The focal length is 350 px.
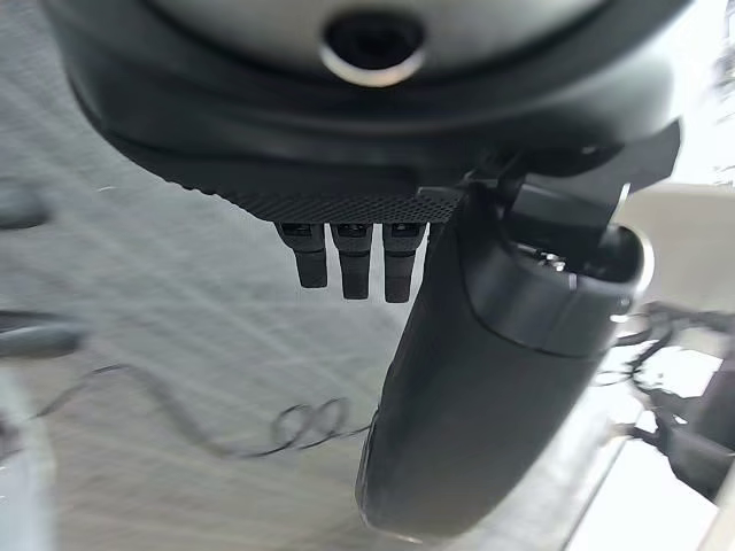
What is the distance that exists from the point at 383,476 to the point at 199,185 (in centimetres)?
8.4

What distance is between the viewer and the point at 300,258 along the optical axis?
0.150 meters

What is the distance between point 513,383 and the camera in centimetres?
6.9

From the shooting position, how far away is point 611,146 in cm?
5.1

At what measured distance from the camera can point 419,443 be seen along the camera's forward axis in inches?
3.29

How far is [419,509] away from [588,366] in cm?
6.3

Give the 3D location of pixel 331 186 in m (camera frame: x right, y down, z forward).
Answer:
(-0.009, -0.018, 0.062)

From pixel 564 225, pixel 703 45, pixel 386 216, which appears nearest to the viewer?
pixel 703 45

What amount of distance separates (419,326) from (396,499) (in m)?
0.055

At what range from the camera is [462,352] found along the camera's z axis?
0.224ft

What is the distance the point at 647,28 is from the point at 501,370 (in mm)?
54

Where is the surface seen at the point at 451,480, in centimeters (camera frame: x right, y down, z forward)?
(1.7, 4.9, 8.8)

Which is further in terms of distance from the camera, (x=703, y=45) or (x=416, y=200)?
(x=416, y=200)

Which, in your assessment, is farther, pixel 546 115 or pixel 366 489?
pixel 366 489

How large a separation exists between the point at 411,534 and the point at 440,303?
0.255 ft

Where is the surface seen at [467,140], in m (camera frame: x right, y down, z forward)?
(0.012, -0.022, 0.051)

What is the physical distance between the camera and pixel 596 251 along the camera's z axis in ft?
0.206

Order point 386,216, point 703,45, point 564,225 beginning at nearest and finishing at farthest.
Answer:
point 703,45
point 564,225
point 386,216

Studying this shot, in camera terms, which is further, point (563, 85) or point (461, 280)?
point (461, 280)

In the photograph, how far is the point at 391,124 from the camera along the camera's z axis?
0.050 meters

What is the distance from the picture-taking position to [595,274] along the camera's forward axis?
62 mm

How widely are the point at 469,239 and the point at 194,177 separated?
49mm

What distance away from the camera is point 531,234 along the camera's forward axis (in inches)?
2.40
